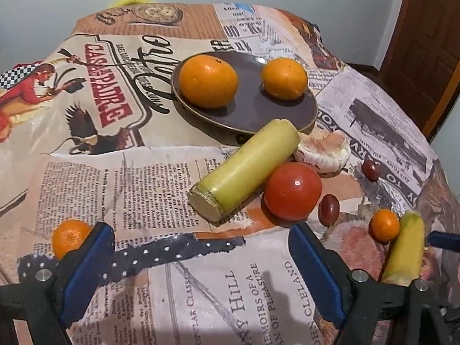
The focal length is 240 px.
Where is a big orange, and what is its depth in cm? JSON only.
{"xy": [209, 82], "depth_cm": 24.3}
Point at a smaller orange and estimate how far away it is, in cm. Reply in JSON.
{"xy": [69, 235], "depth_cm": 14.6}
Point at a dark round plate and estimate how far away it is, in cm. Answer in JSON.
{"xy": [253, 108], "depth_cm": 29.3}
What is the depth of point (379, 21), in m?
1.410
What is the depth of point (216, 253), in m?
0.172
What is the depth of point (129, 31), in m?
0.448
